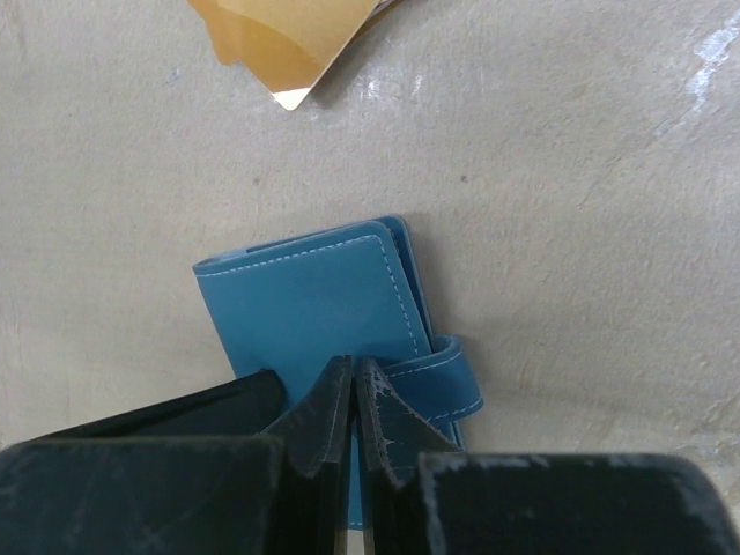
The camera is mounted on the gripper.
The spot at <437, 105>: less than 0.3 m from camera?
Yep.

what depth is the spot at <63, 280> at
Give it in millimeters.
That's 219 mm.

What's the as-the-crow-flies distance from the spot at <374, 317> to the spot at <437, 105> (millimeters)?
Just about 62 mm.

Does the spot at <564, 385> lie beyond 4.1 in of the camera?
Yep.

